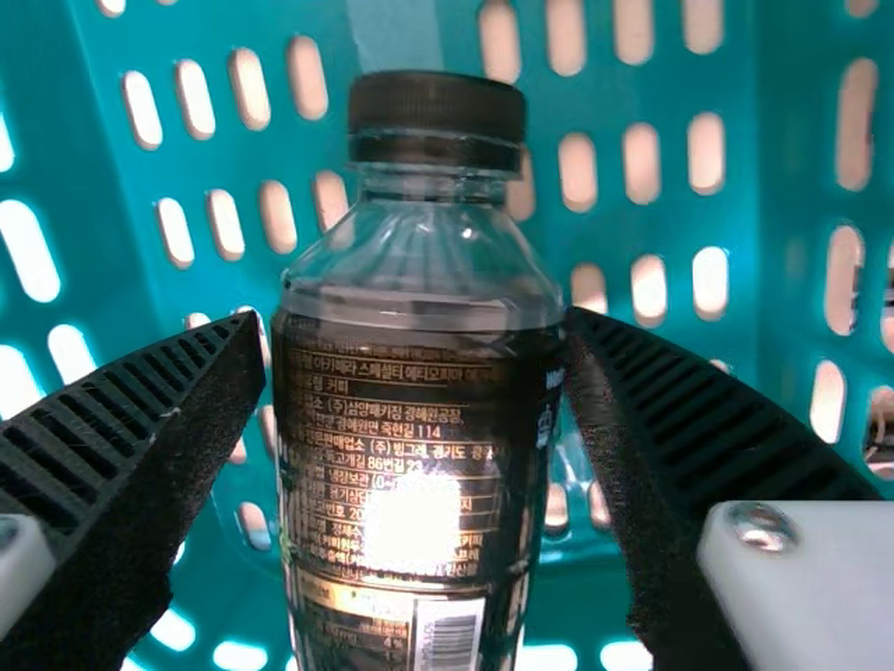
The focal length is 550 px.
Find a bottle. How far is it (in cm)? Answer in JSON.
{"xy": [421, 336], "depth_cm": 10.4}
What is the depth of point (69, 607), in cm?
6.9
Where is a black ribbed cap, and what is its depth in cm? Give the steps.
Location: (470, 115)
Opposite edges: (349, 114), (524, 124)
Apparent size = sqrt((524 - 349)^2 + (124 - 114)^2) = 175 px
Physical size: about 3.7 cm
Depth = focal length * physical size / apparent size = 550 * 3.7 / 175 = 11.6 cm
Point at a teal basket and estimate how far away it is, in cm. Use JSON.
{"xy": [703, 196], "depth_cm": 15.6}
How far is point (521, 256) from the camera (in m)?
0.120
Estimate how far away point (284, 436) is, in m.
0.120
